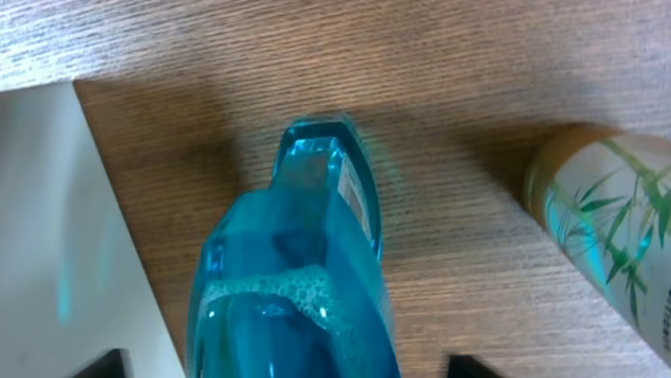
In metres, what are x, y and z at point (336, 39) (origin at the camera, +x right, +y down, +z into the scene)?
(0.000, -0.058, 0.183)

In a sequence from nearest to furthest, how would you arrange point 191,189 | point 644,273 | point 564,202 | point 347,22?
point 644,273, point 564,202, point 347,22, point 191,189

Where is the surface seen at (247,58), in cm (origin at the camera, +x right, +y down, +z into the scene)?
(-3.6, -5.2, 18.6)

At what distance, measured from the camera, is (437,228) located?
20.6cm

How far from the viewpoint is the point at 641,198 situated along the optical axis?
126 millimetres

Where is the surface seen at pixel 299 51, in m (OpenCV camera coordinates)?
(-0.015, -0.054, 0.185)

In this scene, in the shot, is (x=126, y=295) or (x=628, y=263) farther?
(x=126, y=295)

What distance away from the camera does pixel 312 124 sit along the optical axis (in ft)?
0.627

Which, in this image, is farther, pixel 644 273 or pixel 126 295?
pixel 126 295

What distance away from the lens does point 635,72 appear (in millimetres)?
184

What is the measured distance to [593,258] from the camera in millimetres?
139

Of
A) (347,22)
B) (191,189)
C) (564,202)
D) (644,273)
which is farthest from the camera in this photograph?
(191,189)

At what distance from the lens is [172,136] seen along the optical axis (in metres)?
0.197

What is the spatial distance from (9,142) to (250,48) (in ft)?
0.304

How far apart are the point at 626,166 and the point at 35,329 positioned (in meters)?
0.188

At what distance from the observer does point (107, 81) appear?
190 millimetres

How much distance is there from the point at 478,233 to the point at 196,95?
133mm

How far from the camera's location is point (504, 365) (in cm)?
22.7

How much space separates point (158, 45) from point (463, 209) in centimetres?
14.4

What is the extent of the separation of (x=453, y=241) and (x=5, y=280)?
6.65 inches

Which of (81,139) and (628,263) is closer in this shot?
(628,263)

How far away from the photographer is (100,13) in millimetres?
182

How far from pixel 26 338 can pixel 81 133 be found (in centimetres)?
8.8
